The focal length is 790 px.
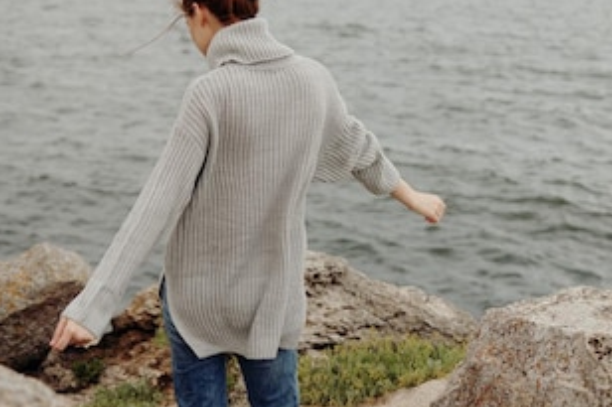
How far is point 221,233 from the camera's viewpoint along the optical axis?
3712 millimetres

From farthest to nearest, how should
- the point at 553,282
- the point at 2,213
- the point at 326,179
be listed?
the point at 2,213 → the point at 553,282 → the point at 326,179

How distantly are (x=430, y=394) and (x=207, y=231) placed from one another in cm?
338

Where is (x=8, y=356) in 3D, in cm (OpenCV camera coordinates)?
(-334, 172, 902)

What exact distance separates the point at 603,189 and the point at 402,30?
172ft

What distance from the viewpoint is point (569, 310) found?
4516mm

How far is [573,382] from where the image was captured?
13.2 feet

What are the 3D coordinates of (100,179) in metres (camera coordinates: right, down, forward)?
(-6.16, -0.72, 23.96)

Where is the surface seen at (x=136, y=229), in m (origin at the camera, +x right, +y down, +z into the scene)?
(-0.71, 0.11, 3.34)

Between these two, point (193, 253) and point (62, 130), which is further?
point (62, 130)

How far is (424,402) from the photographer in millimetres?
6252

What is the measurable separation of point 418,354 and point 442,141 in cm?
2254

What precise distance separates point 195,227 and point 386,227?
16910 millimetres

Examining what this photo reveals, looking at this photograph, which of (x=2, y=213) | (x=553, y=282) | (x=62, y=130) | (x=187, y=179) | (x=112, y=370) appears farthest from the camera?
(x=62, y=130)

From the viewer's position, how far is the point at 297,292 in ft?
13.1

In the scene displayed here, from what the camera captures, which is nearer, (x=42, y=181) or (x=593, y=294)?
(x=593, y=294)

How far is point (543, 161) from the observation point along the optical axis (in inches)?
1071

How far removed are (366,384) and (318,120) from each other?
151 inches

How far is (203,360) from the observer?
3970 millimetres

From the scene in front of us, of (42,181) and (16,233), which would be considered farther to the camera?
(42,181)

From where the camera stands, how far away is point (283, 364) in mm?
4086

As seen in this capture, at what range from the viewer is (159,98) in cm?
3857

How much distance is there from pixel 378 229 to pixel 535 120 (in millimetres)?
16675
